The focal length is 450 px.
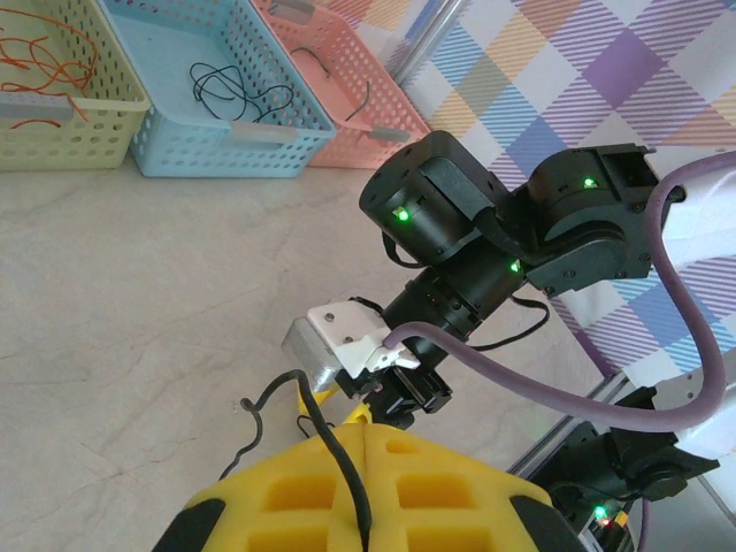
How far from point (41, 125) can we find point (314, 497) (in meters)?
0.374

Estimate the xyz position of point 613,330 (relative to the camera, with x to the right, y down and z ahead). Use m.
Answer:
(0.430, 0.091, 0.765)

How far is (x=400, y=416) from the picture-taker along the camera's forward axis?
12.40 inches

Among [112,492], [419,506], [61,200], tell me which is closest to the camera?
[419,506]

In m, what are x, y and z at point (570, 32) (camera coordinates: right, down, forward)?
(0.355, -0.415, 0.757)

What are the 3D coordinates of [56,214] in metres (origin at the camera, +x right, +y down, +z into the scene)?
(-0.244, -0.051, 0.359)

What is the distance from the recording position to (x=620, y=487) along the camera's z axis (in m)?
0.454

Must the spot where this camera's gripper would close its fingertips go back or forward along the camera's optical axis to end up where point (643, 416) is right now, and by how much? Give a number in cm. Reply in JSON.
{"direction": "forward", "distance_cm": 6.5}

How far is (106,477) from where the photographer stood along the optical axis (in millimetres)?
276

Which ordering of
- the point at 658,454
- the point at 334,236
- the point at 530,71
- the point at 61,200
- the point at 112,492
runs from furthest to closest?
the point at 530,71 > the point at 334,236 > the point at 658,454 > the point at 61,200 > the point at 112,492

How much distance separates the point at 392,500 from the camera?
63mm

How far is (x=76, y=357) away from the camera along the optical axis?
0.307m

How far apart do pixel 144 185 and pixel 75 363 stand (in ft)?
0.621

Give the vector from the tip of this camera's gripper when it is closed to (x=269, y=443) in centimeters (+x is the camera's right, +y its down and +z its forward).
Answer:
(-7.1, 9.2, 25.4)

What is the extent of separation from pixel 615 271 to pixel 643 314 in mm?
568

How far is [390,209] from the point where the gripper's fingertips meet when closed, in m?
0.201

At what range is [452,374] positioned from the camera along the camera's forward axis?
0.513 meters

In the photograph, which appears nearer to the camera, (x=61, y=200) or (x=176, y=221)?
(x=61, y=200)

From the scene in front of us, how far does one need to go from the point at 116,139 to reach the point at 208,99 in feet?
0.649

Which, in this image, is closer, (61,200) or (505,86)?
(61,200)

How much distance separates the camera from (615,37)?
0.713 m

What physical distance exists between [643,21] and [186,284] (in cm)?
76.7

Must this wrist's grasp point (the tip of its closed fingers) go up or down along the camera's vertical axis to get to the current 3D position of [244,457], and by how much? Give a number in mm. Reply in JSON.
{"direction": "down", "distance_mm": 97}

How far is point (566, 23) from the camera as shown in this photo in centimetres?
75.9

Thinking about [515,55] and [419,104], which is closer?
[515,55]

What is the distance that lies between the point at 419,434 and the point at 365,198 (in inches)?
9.80

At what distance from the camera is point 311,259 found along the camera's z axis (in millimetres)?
493
